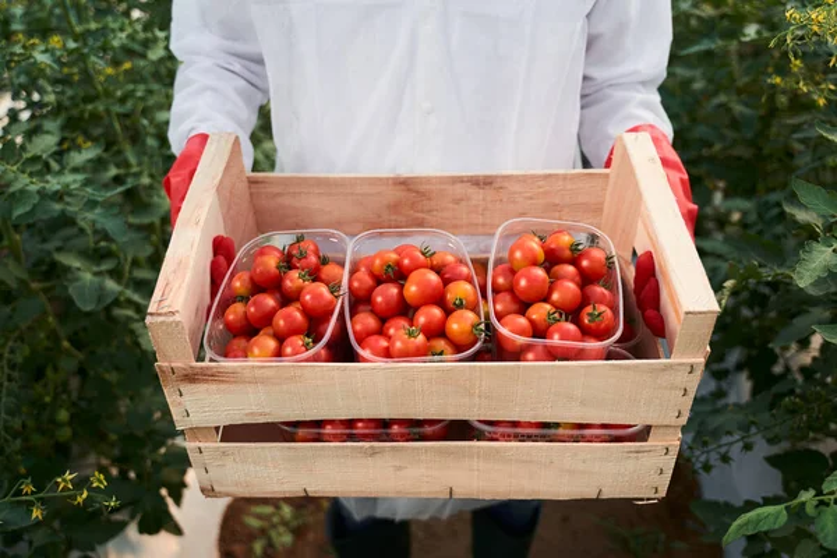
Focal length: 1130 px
The breadth of the red glove at (x=688, y=214) is about 4.0 inches.
At full length, the wooden crate measures close to 19.9 inches.
In camera coordinates, the clear plastic container at (x=367, y=433) has a depth of 40.4 inches.
